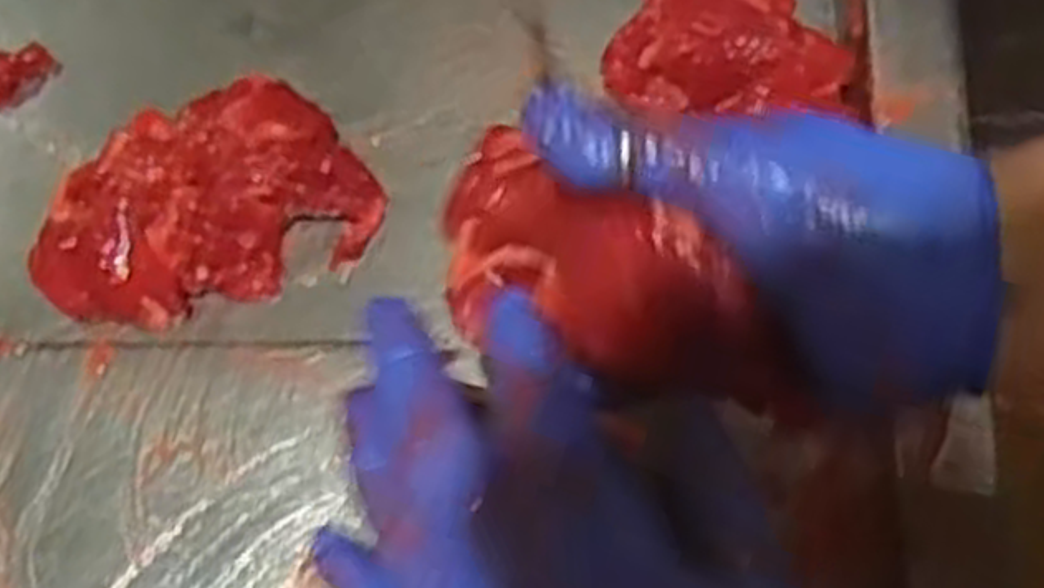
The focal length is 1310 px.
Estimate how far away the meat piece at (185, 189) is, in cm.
53.5
